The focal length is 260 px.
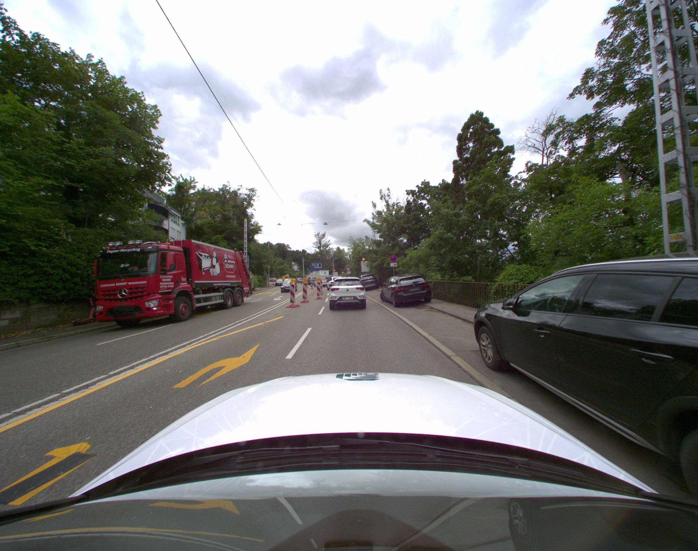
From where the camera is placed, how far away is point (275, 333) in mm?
7384

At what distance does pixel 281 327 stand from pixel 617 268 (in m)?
7.73

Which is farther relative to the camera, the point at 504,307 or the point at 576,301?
the point at 504,307

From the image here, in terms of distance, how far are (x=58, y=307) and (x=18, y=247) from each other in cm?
247

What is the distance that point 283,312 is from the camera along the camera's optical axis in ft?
39.1

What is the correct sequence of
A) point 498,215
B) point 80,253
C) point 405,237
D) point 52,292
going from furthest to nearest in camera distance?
point 405,237 → point 498,215 → point 80,253 → point 52,292

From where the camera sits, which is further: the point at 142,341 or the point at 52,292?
the point at 52,292

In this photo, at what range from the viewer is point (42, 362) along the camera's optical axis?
5548mm

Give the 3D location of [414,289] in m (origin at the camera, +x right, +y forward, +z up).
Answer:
(2.77, 11.89, -0.68)

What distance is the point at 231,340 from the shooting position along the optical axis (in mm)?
6747

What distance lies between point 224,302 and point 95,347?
8.02 meters

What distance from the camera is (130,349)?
6.29 metres

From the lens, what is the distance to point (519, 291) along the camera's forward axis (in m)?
3.25

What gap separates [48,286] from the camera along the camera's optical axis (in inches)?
380

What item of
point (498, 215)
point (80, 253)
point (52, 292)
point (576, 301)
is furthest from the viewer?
point (498, 215)

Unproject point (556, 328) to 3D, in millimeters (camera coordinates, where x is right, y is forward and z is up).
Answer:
(1928, 2486, -515)

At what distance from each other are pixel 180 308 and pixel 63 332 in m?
3.50

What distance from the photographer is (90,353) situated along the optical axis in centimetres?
615

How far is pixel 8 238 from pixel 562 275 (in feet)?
49.2

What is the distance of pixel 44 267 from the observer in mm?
9538

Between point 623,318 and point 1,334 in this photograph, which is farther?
point 1,334

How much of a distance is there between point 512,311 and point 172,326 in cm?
1100

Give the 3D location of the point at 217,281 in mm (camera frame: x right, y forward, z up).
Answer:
(-7164, 13713, -372)
